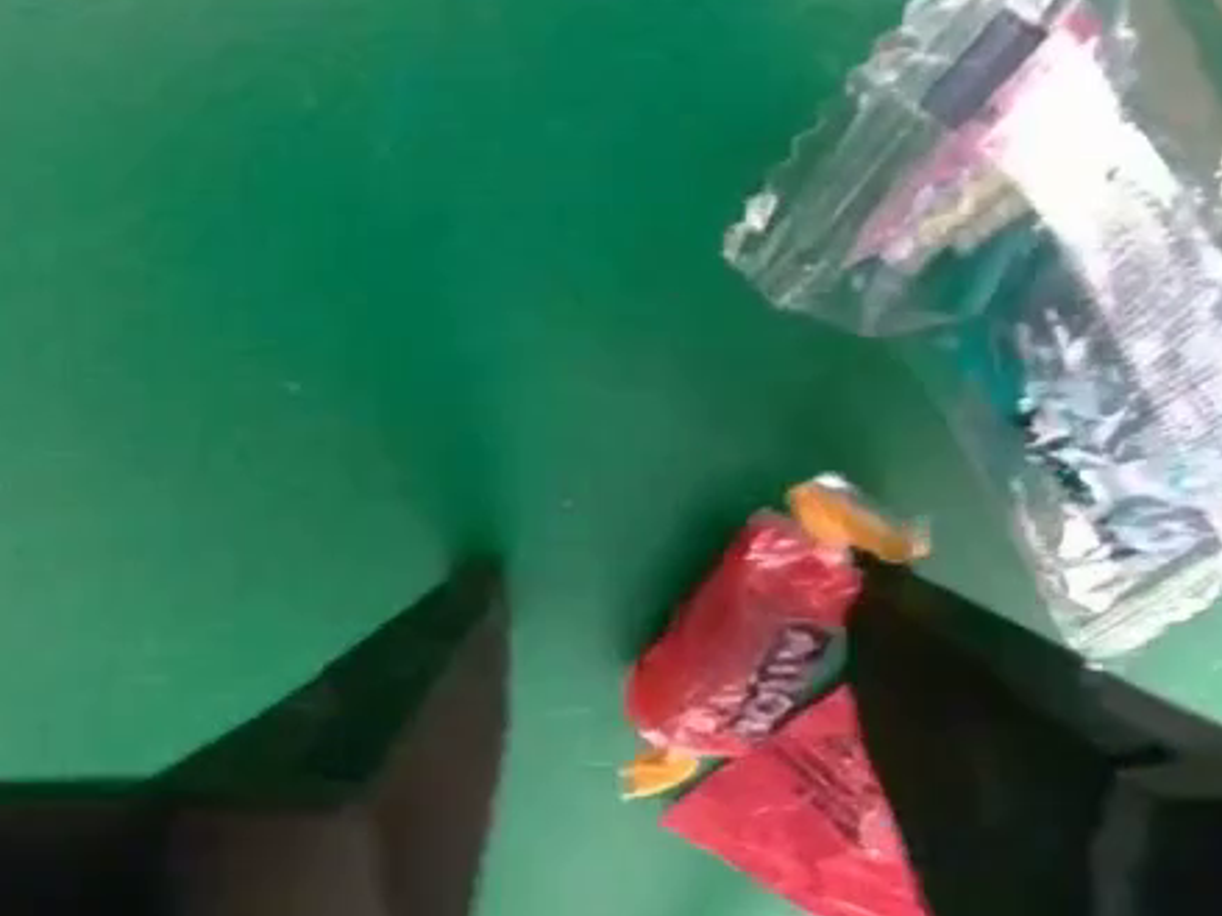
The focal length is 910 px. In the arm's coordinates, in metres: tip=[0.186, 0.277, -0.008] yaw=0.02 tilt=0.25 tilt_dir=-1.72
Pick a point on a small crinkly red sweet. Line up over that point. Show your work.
Small crinkly red sweet: pixel (736, 652)
Going straight down, the gripper lands at: (693, 591)
Gap right in the image ≈ 0.004 m
Gap up in the image ≈ 0.005 m, after correcting for the viewing angle (in raw pixels, the point is below the landing spot)
Image right, in the arm's axes = (cos(yaw), sin(yaw)) = (cos(0.02), sin(0.02)) = (1.000, 0.020)
Image up, in the arm's axes = (-sin(yaw), cos(yaw)) = (-0.020, 1.000)
Move = gap right · image right + gap up · image up = 0.004 · (1.000, 0.020) + 0.005 · (-0.020, 1.000) = (0.004, 0.005) m
Goal = tip + move = (0.186, 0.277) + (0.004, 0.005) = (0.190, 0.282) m
Length of the move = √(0.004² + 0.005²) = 0.006 m
Lined up before moving (within 0.02 m)? 0.006 < 0.02, so yes
